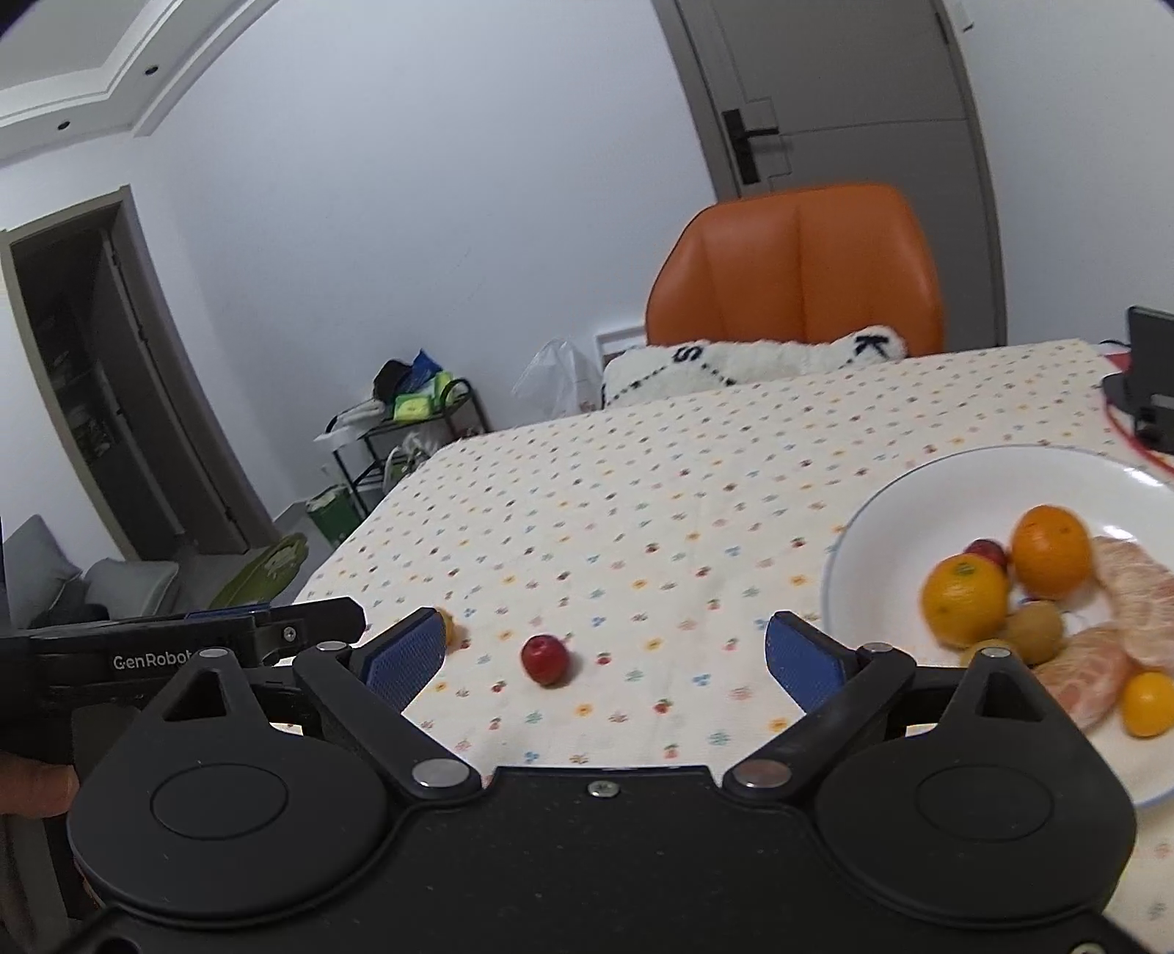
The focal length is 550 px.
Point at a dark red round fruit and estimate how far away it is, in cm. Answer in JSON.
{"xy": [544, 654], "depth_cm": 25.2}
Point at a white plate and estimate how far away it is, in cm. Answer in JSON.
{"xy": [952, 501], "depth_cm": 23.6}
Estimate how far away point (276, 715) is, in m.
0.074
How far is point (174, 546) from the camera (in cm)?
283.5
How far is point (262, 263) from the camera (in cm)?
188.4
